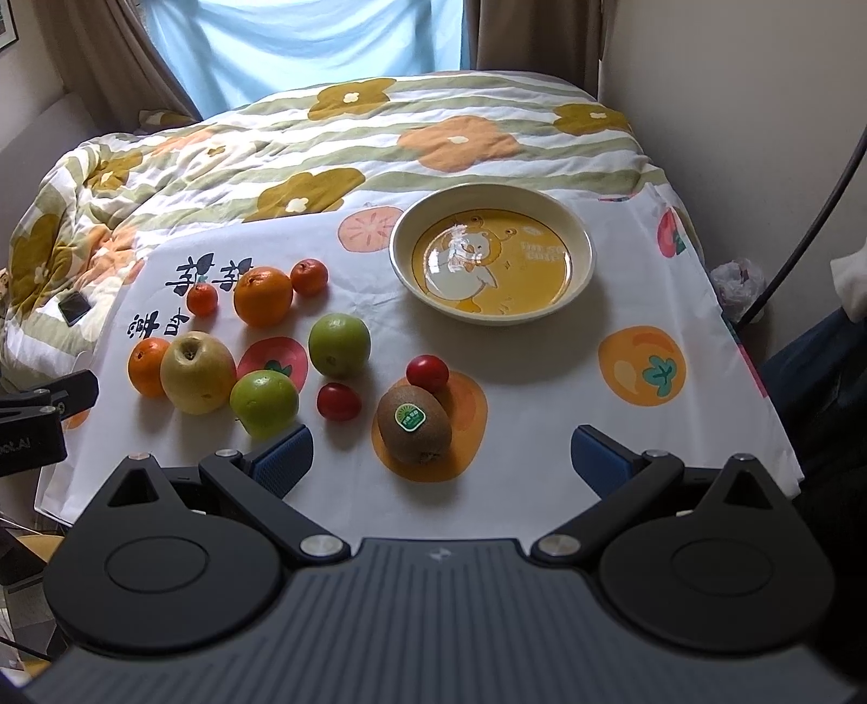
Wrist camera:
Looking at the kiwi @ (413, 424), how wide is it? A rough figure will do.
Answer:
about 49 mm
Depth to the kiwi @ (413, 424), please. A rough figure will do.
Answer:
about 274 mm
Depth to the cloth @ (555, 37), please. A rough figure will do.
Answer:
about 1188 mm
